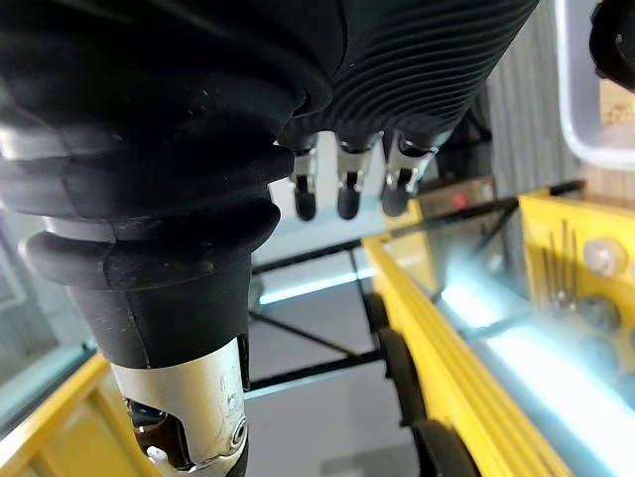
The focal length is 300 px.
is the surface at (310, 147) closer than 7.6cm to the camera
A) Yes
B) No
B

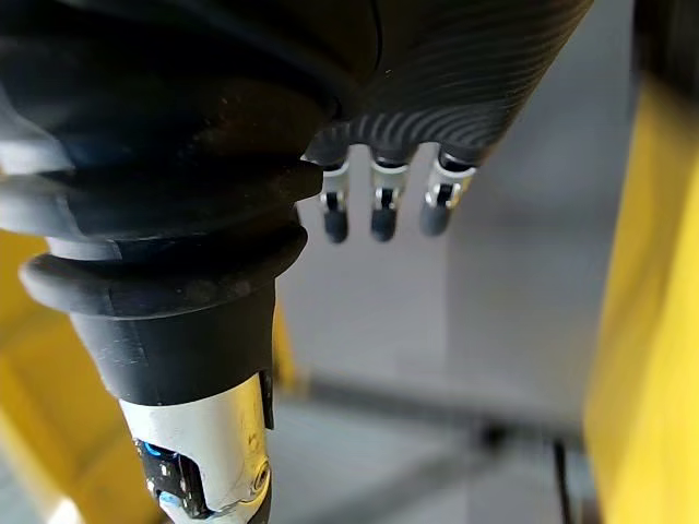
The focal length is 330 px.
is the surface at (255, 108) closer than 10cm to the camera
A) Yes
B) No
A

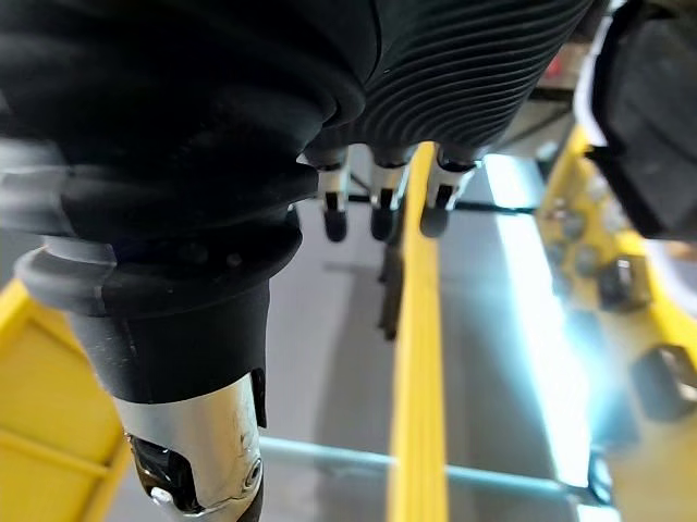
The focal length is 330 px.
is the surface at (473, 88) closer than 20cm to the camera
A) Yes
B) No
A

